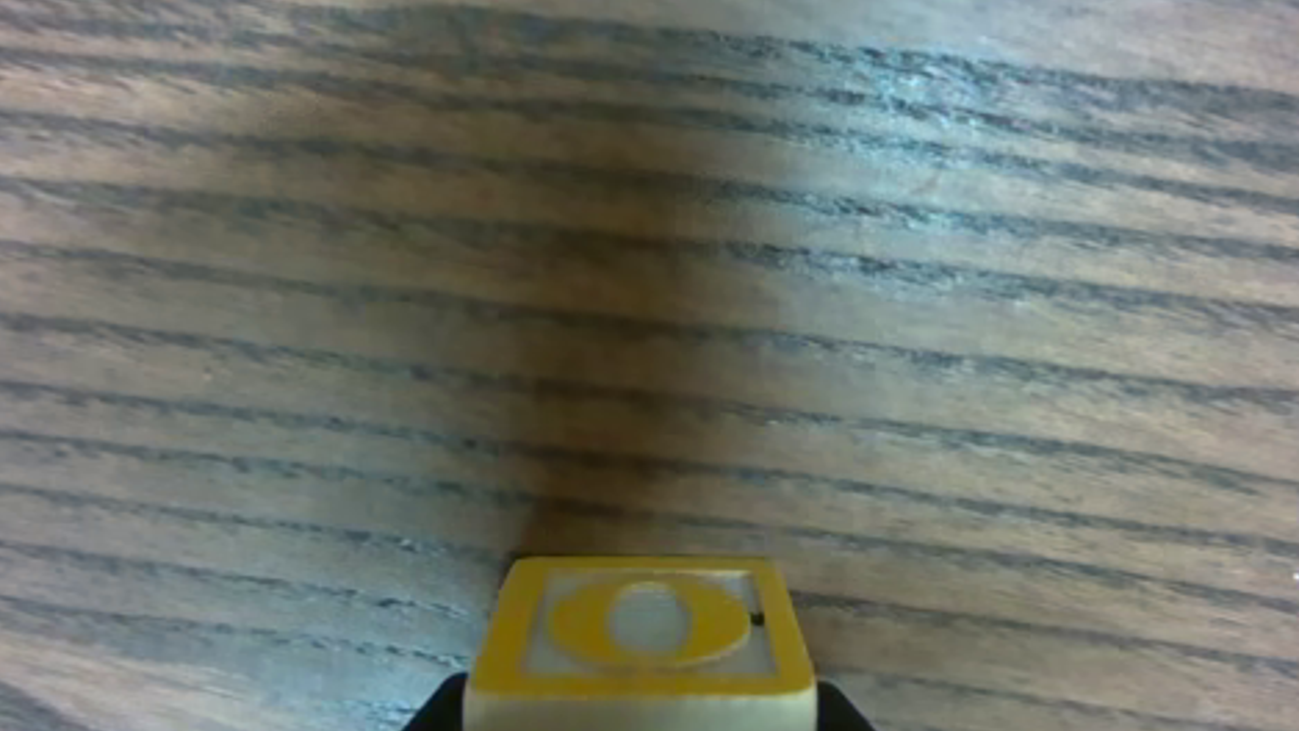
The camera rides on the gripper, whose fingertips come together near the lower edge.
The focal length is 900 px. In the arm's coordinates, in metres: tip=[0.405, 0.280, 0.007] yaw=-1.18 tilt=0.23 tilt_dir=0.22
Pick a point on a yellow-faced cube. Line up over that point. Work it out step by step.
Yellow-faced cube: pixel (641, 688)
Going straight down, the gripper lands at: (665, 727)
Offset right in the picture ≈ -0.003 m
Offset up in the picture ≈ 0.014 m
Picture right, in the arm's axes = (cos(yaw), sin(yaw)) = (cos(-1.18), sin(-1.18)) = (0.381, -0.925)
Picture up, in the arm's axes = (-sin(yaw), cos(yaw)) = (0.925, 0.381)
Move = offset right · picture right + offset up · picture up = -0.003 · (0.381, -0.925) + 0.014 · (0.925, 0.381) = (0.012, 0.008) m
Goal = tip + move = (0.405, 0.280) + (0.012, 0.008) = (0.417, 0.288) m
Distance to move = √(0.012² + 0.008²) = 0.014 m
Lined up already (within 0.02 m)? 0.014 < 0.02, so yes
